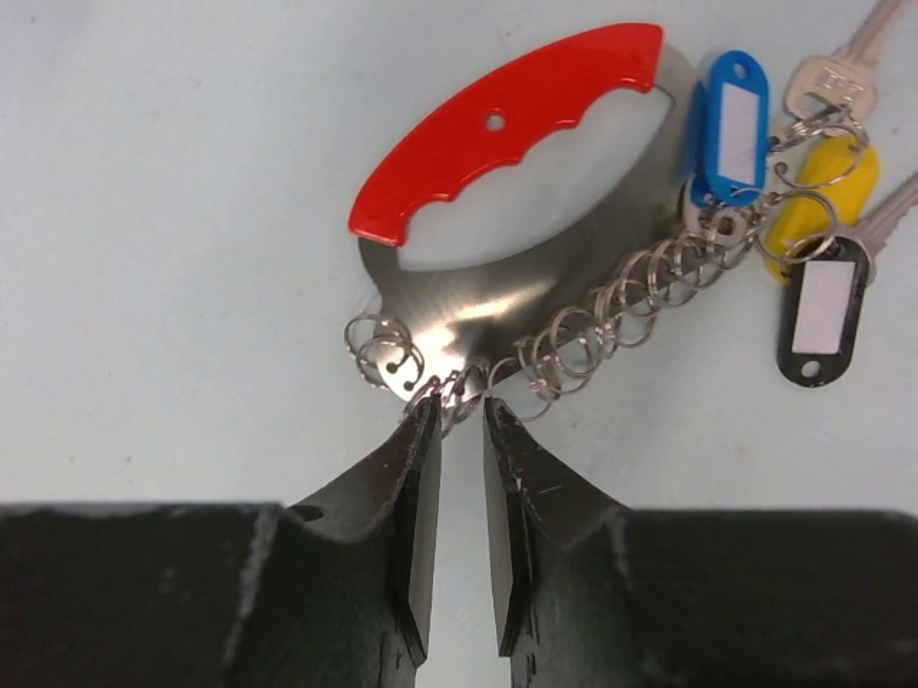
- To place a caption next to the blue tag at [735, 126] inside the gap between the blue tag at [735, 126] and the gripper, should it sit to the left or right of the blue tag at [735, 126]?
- Left
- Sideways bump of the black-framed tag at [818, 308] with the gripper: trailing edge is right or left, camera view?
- Left
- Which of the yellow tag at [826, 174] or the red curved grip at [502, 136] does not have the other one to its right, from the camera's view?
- The yellow tag
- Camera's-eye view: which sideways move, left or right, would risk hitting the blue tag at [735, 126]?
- Right
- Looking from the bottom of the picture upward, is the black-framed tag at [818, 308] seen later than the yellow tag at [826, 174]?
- No
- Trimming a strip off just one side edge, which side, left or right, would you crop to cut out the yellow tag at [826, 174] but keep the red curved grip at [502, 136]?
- Right
